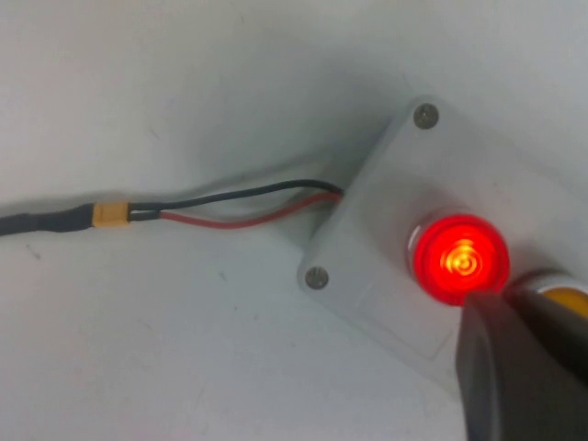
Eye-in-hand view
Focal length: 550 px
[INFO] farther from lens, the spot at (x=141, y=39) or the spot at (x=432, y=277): the spot at (x=141, y=39)
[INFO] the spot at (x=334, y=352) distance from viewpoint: 24.2 cm
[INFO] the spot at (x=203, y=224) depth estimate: 24.1 cm
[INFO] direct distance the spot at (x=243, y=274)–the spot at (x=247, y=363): 4.0 cm
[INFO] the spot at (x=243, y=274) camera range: 24.2 cm
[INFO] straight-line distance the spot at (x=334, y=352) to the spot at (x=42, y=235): 14.0 cm
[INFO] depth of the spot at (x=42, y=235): 25.1 cm
